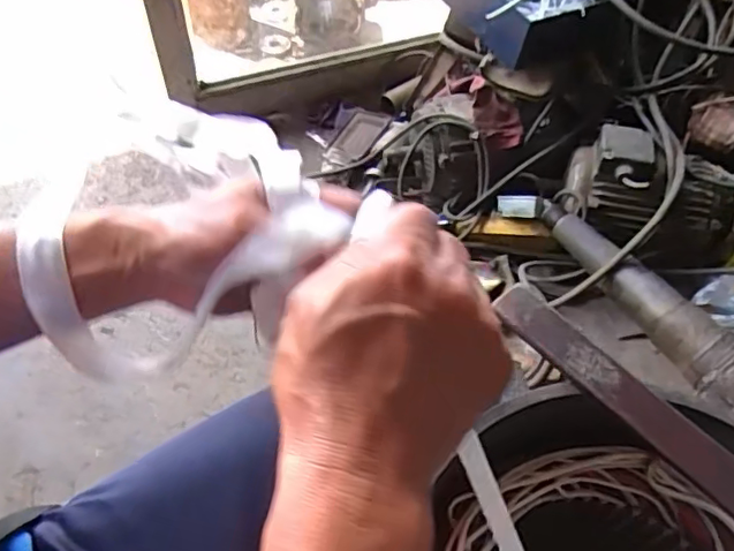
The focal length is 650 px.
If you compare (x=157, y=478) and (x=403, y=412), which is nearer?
(x=403, y=412)

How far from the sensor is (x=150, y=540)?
43.8 cm

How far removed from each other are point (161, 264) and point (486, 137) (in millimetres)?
804

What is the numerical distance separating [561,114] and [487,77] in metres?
0.186

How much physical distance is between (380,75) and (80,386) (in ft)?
2.714

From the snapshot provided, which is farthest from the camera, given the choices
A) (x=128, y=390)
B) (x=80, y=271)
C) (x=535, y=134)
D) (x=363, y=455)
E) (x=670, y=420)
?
(x=535, y=134)

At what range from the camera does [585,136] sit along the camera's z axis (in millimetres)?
1121

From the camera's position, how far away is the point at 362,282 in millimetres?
242

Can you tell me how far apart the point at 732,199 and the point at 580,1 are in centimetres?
39.8

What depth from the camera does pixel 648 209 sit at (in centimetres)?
100.0

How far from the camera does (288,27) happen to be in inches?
61.59

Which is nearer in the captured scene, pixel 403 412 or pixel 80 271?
pixel 403 412

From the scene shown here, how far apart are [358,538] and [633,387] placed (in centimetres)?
32.3

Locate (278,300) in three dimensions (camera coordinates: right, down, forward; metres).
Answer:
(-0.048, 0.014, 0.357)

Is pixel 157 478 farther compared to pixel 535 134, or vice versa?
pixel 535 134

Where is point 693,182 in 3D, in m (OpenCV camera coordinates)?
(0.506, -0.144, 0.999)

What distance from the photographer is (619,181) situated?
100.7cm

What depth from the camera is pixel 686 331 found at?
87.8 cm

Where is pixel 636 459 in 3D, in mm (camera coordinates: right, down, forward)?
(216, 148, 518)

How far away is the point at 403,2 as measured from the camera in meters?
1.698

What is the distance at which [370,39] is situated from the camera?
1.327 metres

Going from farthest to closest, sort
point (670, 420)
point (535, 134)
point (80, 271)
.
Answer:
point (535, 134) > point (670, 420) > point (80, 271)
